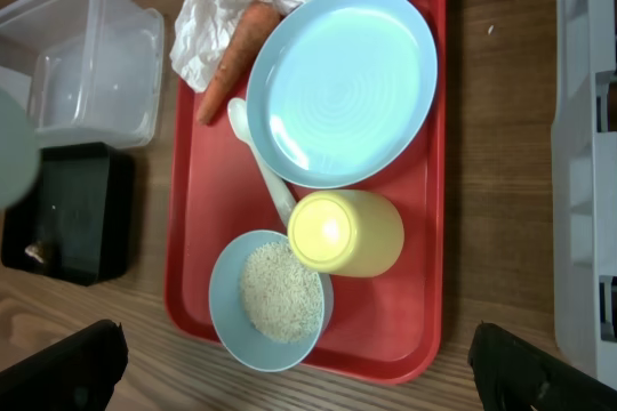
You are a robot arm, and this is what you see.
Depth-wise, along the approach, the red tray seen at <376, 347> lies in front of the fingers by 162 mm.
Depth-wise, along the approach, the white tissue seen at <206, 22> lies in front of the fingers by 389 mm.
Depth-wise, along the approach, the yellow cup seen at <346, 226> lies in front of the fingers by 144 mm.
To aim directly at the white tissue seen at <206, 22>, the end effector must shift, in its own camera frame, up.
The lateral move that lines the hand up with the red tray seen at <376, 347> is 67 mm to the right.
